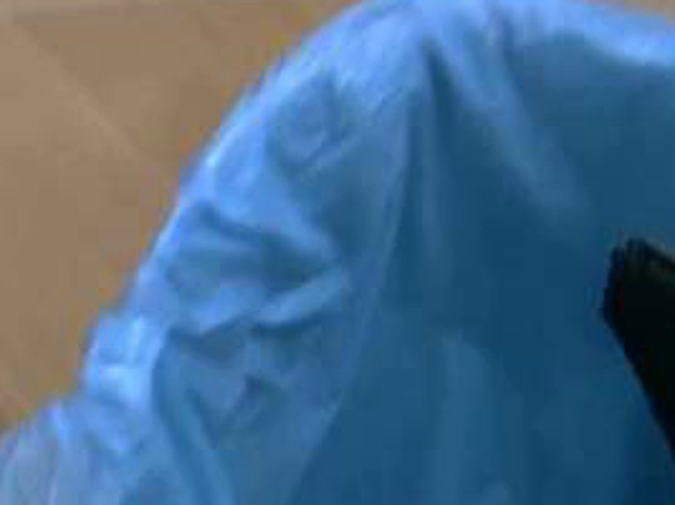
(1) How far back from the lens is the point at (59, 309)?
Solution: 0.459 metres
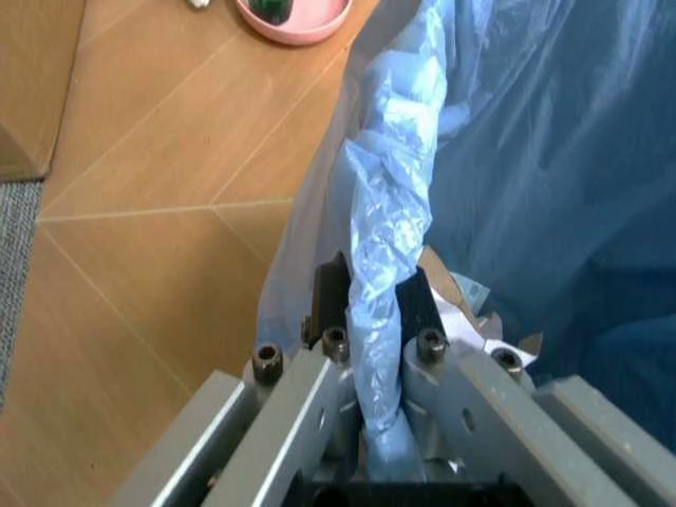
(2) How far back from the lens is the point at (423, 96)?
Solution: 0.107 metres
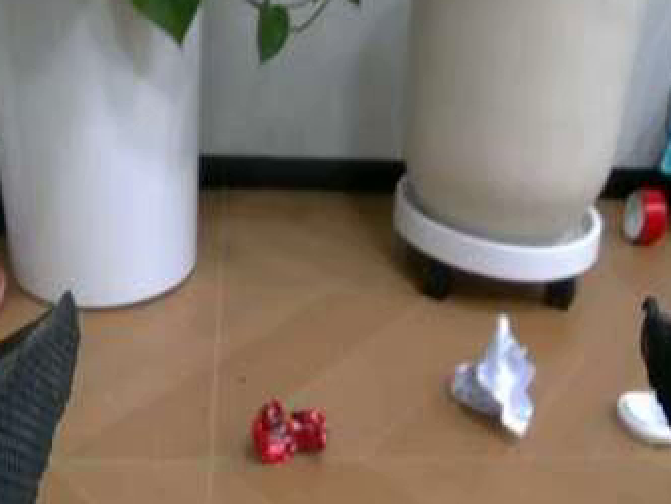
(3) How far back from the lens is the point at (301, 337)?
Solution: 1.078 metres
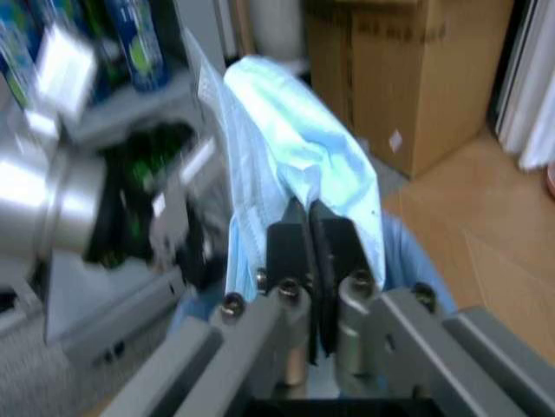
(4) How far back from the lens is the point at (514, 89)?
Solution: 0.778 metres
